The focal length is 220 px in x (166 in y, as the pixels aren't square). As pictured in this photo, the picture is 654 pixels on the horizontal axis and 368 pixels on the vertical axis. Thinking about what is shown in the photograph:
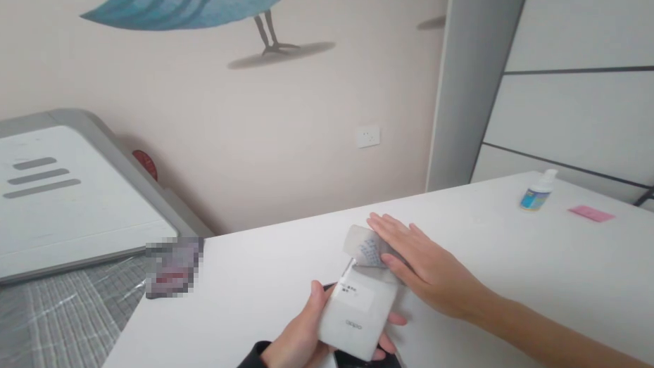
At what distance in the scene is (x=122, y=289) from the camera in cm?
58.6

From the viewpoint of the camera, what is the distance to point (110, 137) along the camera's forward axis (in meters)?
0.532

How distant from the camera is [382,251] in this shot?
0.272 m

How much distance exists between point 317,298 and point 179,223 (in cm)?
71.1

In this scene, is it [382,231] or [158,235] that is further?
[158,235]

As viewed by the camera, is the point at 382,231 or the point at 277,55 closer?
the point at 382,231

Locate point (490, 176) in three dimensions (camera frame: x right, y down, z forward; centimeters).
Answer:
(54.4, -2.7, 80.7)

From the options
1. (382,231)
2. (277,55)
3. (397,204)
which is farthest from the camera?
(277,55)

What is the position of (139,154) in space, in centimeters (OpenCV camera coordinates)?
(-60.8, -12.4, 68.0)

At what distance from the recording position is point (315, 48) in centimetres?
64.8

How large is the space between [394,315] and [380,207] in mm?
298

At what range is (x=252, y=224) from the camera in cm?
93.7

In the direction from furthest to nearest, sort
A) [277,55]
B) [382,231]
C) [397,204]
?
[277,55], [397,204], [382,231]

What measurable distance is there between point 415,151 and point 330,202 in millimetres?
436

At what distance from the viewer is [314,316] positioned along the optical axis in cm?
20.2

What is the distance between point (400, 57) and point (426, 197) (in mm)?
567

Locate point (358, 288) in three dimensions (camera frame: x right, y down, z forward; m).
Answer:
(0.034, 0.155, 0.244)

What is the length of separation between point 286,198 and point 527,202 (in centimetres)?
72.2

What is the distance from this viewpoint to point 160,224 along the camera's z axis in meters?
0.686

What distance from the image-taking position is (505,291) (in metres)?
0.401

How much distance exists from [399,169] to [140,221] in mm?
975

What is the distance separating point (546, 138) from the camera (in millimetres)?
653
